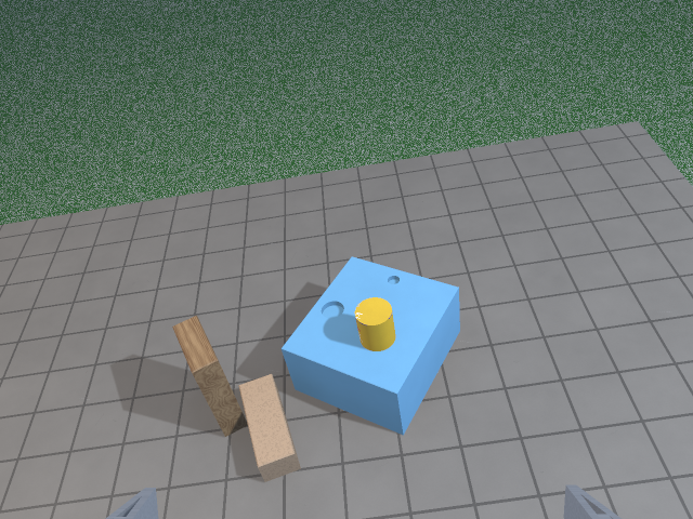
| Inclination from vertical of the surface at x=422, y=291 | 90 degrees |
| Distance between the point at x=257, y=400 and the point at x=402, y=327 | 12.5 centimetres |
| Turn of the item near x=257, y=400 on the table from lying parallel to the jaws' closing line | 72 degrees |
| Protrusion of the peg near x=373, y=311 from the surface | 3.0 centimetres |
